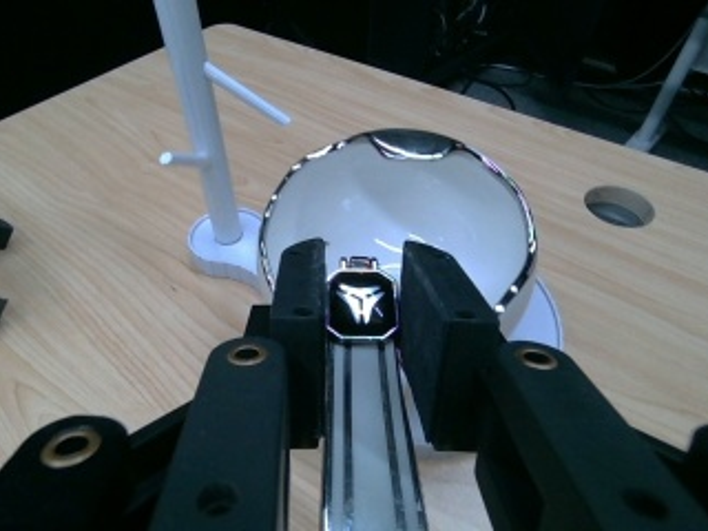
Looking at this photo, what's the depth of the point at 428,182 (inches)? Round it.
Roughly 11 inches.
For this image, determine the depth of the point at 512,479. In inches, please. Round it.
Roughly 3 inches.
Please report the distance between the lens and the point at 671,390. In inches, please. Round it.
Roughly 11 inches.
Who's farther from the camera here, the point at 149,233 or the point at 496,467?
The point at 149,233.
